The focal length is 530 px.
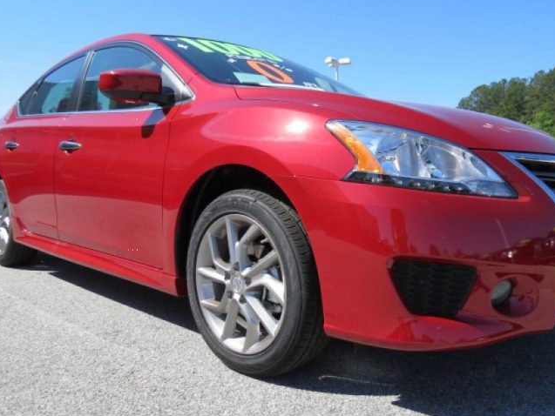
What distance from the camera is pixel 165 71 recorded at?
270 centimetres

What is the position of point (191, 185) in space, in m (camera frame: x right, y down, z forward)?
(-0.37, -0.10, 2.32)

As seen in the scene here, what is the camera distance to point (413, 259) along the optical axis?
5.63 ft

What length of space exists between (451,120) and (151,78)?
4.39 feet

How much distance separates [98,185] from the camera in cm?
285

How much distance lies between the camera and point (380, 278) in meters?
1.75

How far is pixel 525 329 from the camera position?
1771mm

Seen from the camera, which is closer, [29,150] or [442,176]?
[442,176]

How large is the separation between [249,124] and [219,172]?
11.8 inches

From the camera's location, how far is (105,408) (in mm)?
1898

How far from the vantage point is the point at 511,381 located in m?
2.03

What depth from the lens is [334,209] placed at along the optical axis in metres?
1.81

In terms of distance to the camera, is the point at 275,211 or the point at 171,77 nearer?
the point at 275,211

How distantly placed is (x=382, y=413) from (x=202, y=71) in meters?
1.71

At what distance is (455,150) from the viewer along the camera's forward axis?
1.82 meters

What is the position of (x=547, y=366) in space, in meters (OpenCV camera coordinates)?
(1.11, 0.65, 2.15)

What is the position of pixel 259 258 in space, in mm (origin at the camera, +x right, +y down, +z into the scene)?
(-74, 204, 2183)

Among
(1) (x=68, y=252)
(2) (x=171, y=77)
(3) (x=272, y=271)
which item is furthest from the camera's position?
(1) (x=68, y=252)

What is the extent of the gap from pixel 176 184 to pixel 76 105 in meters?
1.39

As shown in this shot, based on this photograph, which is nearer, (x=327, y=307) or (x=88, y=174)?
(x=327, y=307)

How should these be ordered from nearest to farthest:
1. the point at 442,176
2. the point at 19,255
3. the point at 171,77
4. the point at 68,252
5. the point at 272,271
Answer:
the point at 442,176, the point at 272,271, the point at 171,77, the point at 68,252, the point at 19,255

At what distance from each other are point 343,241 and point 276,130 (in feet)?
1.69

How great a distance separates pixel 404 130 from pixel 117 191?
153 centimetres
